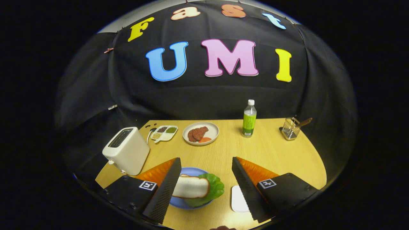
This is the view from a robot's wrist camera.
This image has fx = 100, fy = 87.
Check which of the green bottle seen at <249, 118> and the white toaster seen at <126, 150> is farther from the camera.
the green bottle

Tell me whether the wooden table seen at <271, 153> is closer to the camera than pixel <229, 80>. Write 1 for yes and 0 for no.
1

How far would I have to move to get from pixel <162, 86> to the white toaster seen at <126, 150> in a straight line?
56 centimeters

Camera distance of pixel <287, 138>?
42 centimeters

